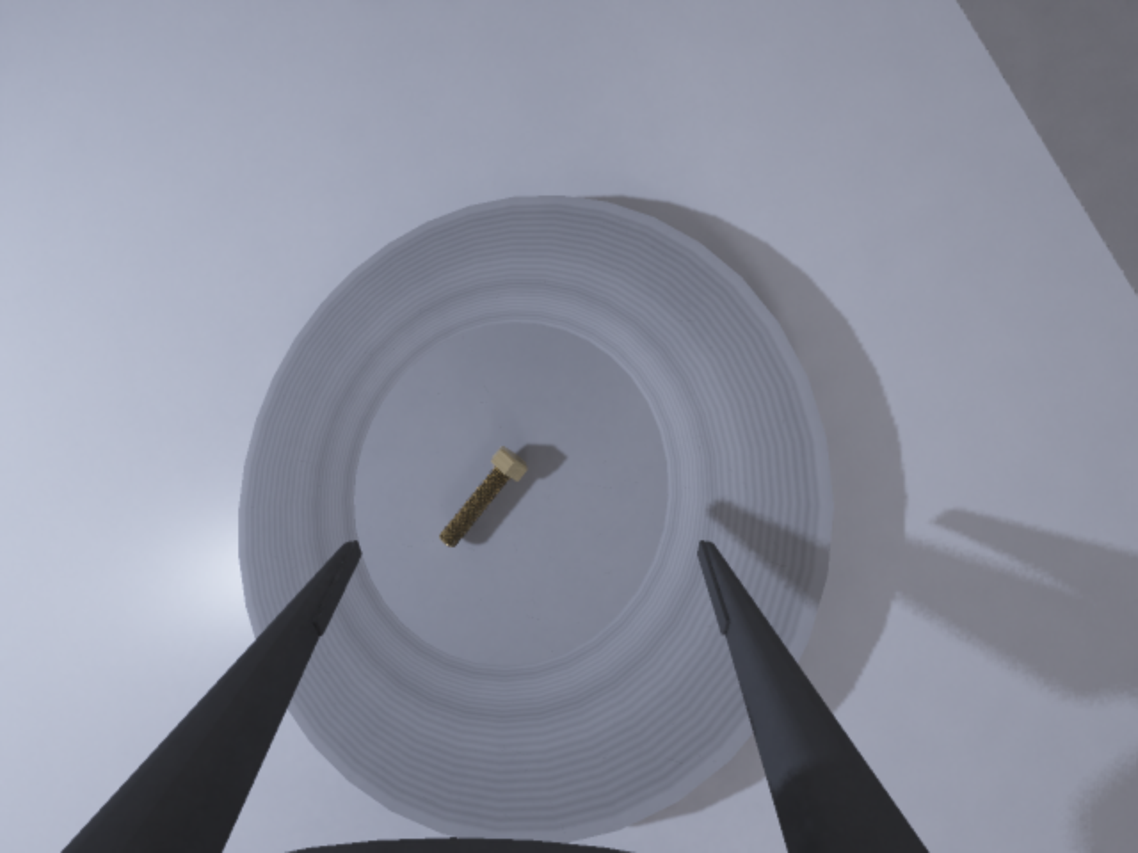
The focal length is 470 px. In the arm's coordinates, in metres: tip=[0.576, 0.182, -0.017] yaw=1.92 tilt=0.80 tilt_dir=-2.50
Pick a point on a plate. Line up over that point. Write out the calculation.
Plate: at (575, 558)
Where the gripper would land if it went straight down: (583, 537)
Offset right in the picture ≈ -0.003 m
Offset up in the picture ≈ -0.008 m
Picture right, in the arm's axes = (cos(yaw), sin(yaw)) = (cos(1.92), sin(1.92)) = (-0.342, 0.940)
Picture up, in the arm's axes = (-sin(yaw), cos(yaw)) = (-0.940, -0.342)
Move = offset right · picture right + offset up · picture up = -0.003 · (-0.342, 0.940) + (-0.008) · (-0.940, -0.342) = (0.009, 0.000) m
Target = tip + move = (0.576, 0.182) + (0.009, 0.000) = (0.585, 0.182) m
Length of the move = √(0.009² + 0.000²) = 0.009 m
Lined up before the move (within 0.02 m)? 0.009 < 0.02, so yes
